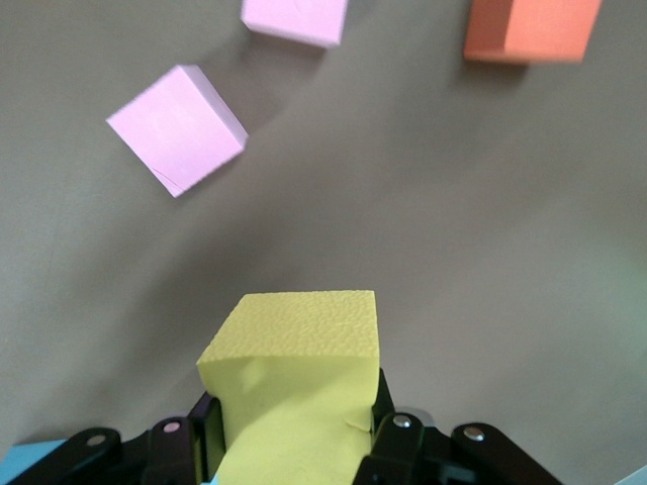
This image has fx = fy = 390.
**Please report the distance between the lens and the point at (442, 314). Report lengths in inches.**
approximately 16.1 inches

**Is the gap between the camera and the point at (337, 232) smaller than 30 inches? True or false?**
true

**How far does the point at (490, 49) lie from the point of view of this shot, in inches?**
approximately 10.5 inches

**how far is it the point at (499, 403) to the point at (490, 49)
Report lengths in inches.**
approximately 15.9 inches

